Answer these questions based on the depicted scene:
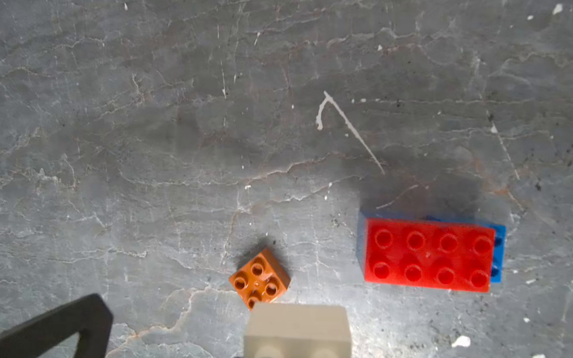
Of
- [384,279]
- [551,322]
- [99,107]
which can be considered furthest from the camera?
[99,107]

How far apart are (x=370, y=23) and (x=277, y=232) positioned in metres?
0.151

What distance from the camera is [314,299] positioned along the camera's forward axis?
20.8cm

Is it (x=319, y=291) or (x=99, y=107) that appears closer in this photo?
(x=319, y=291)

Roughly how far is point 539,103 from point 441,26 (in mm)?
80

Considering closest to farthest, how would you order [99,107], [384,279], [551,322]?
[384,279] < [551,322] < [99,107]

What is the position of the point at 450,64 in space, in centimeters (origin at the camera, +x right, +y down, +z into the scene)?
(11.0, -7.1, 19.7)

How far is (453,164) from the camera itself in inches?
7.67

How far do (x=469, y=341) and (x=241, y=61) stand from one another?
248 millimetres

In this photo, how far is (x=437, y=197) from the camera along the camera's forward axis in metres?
0.196

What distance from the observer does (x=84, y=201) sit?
23.7 cm

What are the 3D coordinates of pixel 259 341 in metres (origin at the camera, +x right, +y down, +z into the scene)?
(-0.008, 0.043, 0.079)

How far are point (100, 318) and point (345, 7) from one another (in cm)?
22.1

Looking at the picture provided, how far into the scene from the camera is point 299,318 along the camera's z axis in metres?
0.086

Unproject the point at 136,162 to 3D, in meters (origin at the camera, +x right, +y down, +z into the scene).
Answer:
(-0.115, -0.011, 0.231)

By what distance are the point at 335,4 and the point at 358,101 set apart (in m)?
0.063

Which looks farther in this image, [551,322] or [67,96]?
[67,96]

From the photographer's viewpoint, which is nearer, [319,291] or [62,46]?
[319,291]

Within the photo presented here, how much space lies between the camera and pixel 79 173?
0.238 m

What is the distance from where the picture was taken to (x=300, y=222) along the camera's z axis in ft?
0.691

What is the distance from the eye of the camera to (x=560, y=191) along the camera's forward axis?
0.603 feet

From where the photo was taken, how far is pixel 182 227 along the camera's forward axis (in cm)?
22.5

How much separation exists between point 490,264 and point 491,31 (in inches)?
5.67
